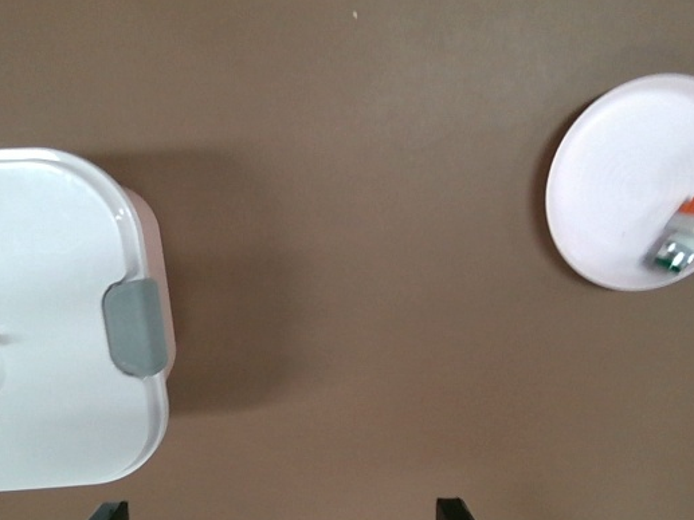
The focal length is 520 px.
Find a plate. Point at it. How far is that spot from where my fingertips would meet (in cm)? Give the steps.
Where the fingertips would meet: at (282, 510), depth: about 16.4 cm
Plate: at (658, 141), depth: about 46.4 cm
Forward = object depth - fingertip depth = 46.4 - 16.4 = 30.0 cm
Right of the fingertips: about 31.9 cm
Down from the fingertips: about -22.2 cm
Distance = sqrt(forward^2 + right^2 + down^2) = sqrt(30.0^2 + 31.9^2 + (-22.2)^2) = 49.1 cm
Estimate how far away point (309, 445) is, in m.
0.543
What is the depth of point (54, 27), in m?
0.437
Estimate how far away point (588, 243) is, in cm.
48.7
